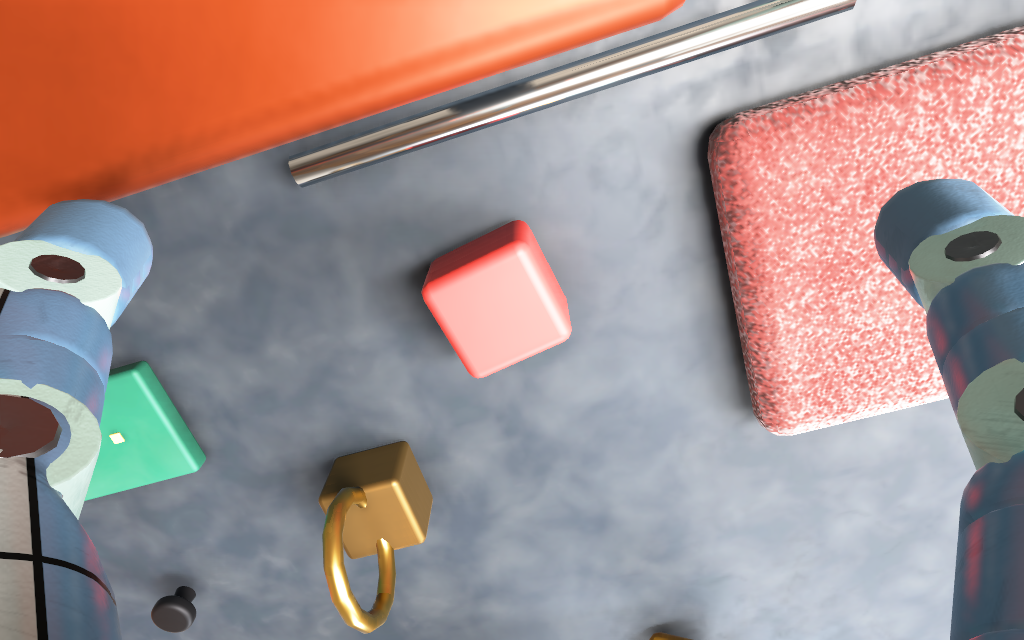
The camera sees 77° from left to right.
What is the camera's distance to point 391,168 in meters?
0.39

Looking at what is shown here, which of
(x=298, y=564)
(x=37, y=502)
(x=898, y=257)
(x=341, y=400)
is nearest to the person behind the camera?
(x=37, y=502)

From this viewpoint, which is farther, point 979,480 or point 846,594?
point 846,594

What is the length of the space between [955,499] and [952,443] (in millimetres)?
55

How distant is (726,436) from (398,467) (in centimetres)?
23.8

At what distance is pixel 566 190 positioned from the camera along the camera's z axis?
0.40 metres

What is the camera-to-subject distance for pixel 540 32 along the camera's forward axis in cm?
10.3

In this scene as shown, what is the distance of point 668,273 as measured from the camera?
0.42m

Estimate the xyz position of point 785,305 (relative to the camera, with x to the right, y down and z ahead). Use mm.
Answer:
(163, -9, 383)

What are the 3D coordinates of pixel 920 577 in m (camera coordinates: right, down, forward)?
(0.337, 0.212, 0.528)

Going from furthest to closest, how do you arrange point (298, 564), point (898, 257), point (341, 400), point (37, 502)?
point (298, 564)
point (341, 400)
point (898, 257)
point (37, 502)

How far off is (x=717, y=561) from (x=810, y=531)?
76 millimetres

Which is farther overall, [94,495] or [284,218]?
[94,495]

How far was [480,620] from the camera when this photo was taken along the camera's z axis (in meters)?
0.55

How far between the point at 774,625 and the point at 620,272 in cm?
36.0

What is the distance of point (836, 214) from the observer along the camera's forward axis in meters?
0.36

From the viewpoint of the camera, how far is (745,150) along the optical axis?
13.64 inches

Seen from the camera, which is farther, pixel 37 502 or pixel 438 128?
pixel 438 128

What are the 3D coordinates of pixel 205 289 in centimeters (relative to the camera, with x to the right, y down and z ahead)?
(-20.3, -2.0, 42.5)

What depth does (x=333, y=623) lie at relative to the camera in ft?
1.83

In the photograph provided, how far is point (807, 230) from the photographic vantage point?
14.30 inches

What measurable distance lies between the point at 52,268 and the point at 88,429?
33mm

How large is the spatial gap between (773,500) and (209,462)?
0.43 metres
